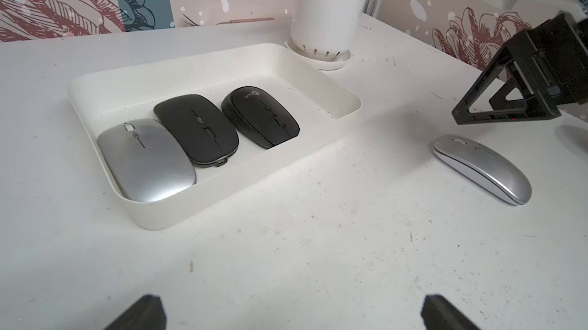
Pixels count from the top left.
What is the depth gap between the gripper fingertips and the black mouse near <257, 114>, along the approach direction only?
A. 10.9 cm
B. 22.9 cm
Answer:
B.
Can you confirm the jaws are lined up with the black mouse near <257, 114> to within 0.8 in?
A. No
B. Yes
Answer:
A.
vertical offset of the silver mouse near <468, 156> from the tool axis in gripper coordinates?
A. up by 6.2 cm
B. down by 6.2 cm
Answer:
B.
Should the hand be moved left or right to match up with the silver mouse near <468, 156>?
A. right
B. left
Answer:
A.
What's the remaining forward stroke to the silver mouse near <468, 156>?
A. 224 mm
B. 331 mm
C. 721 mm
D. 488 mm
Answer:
A.
